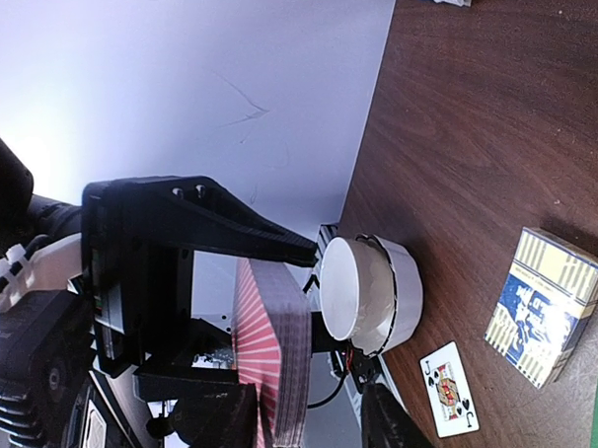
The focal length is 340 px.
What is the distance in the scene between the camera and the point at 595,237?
0.490 feet

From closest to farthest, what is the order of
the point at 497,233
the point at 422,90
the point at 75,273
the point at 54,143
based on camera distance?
the point at 75,273 → the point at 497,233 → the point at 422,90 → the point at 54,143

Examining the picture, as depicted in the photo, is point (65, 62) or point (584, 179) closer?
point (584, 179)

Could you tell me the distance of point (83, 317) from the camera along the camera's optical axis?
3.96 inches

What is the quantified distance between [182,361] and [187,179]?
0.307ft

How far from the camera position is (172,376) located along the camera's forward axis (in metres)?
0.140

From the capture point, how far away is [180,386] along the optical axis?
0.460 feet

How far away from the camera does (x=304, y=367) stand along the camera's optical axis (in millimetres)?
97

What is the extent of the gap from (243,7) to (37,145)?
40.9cm

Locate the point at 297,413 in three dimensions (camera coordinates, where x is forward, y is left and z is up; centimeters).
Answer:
(10.1, 0.1, -6.4)

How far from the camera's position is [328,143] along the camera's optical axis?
0.543 metres

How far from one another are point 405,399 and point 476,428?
0.390 ft

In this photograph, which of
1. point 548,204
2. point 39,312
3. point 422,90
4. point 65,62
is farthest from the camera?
point 65,62

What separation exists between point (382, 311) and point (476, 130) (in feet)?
0.635

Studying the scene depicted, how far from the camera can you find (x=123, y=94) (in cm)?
43.7

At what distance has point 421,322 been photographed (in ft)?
1.075

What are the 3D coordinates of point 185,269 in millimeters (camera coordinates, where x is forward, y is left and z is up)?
(181, 65, -26)

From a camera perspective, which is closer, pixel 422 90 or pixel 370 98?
pixel 422 90

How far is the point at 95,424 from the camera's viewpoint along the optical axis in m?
3.598

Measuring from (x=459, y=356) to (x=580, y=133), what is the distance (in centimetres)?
21.3

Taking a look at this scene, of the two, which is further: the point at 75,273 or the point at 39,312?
the point at 75,273

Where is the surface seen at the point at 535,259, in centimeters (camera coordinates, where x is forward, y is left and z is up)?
(18.0, -15.3, -2.3)
